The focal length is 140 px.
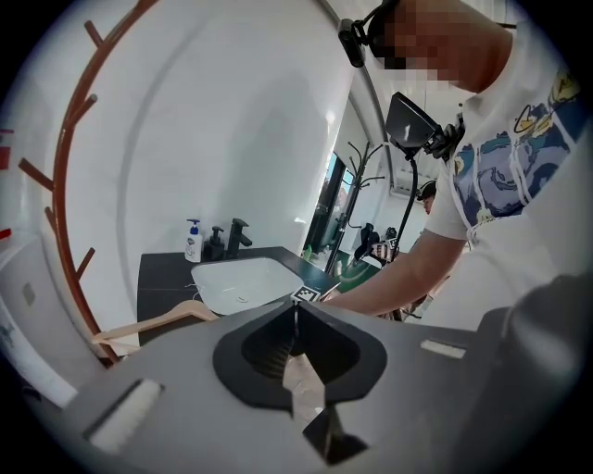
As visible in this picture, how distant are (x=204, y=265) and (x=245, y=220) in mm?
299

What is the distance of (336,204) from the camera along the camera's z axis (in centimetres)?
195.4

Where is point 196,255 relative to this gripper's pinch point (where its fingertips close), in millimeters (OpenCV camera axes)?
(-404, 28, 368)

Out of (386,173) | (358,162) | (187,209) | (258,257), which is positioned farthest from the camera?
(386,173)

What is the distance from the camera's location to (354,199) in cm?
104.2

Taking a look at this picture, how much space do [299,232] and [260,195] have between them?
489 mm

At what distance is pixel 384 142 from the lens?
2028mm

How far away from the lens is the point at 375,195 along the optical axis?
9.730 feet

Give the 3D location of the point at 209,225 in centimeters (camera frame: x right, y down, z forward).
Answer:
(-39.4, -4.5, 56.6)

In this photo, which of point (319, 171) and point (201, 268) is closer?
point (201, 268)

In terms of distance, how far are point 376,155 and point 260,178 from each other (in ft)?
8.415

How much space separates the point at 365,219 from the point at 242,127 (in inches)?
118.24

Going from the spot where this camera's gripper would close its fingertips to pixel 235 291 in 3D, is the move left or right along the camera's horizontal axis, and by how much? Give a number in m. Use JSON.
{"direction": "left", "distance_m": 0.225}

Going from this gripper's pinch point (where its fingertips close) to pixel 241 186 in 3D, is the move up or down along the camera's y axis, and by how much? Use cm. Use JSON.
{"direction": "up", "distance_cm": 28.4}

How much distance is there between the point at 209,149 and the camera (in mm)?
450

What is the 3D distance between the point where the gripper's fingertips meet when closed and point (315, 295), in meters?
0.283

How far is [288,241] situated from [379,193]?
124.01 inches

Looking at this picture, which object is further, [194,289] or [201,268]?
[201,268]

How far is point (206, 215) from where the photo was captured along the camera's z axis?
0.540m

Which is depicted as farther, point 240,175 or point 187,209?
point 240,175

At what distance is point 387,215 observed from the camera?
133.99 inches

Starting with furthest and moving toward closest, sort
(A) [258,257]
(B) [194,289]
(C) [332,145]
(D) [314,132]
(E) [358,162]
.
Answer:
1. (E) [358,162]
2. (C) [332,145]
3. (D) [314,132]
4. (A) [258,257]
5. (B) [194,289]

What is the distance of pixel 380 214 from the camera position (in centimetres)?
350.3

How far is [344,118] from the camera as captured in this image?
4.215ft

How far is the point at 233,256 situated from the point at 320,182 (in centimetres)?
83.9

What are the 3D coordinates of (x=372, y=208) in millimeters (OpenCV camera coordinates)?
(1801, -640, 3091)

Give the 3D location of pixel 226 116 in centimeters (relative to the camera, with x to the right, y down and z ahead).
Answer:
(-29.1, -48.9, 43.2)
